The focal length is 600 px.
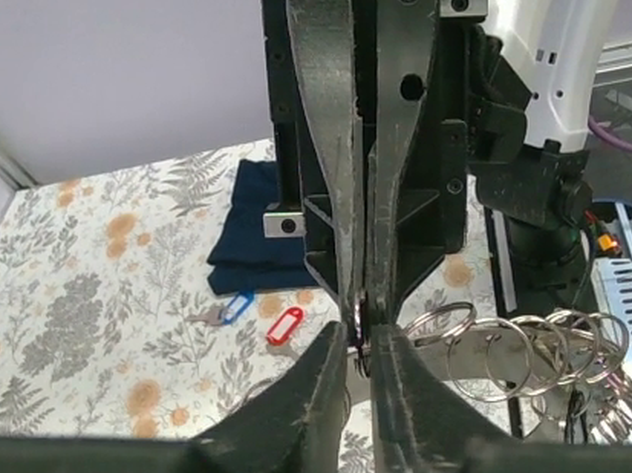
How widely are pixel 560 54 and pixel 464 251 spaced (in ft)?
0.764

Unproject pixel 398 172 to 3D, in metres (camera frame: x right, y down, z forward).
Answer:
(0.024, -0.019, 0.173)

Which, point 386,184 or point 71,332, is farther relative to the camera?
point 71,332

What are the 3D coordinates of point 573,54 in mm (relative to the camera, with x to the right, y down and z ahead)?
(188, -133, 424)

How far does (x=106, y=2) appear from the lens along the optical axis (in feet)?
2.510

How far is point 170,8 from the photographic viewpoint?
0.764m

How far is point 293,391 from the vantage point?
9.7cm

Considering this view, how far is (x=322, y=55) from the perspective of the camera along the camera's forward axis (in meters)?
0.191

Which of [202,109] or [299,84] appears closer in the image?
[299,84]

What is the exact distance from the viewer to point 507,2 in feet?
1.098

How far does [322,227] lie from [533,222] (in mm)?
323

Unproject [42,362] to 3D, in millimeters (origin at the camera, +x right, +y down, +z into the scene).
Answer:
(-315, 146, 708)

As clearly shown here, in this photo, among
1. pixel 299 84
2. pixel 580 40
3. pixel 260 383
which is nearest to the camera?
pixel 299 84

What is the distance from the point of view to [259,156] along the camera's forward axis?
0.821 m

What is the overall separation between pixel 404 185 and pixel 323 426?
0.453ft

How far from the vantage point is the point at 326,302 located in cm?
62.3

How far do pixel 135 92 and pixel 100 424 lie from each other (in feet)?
1.526

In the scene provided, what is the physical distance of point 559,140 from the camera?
0.442 meters

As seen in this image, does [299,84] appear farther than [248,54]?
No

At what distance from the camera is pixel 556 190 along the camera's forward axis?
46.3 cm

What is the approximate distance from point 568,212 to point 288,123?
32.2cm

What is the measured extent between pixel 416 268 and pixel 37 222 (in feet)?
2.682

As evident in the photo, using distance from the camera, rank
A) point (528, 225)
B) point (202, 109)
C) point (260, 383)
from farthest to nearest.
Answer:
point (202, 109) > point (260, 383) > point (528, 225)
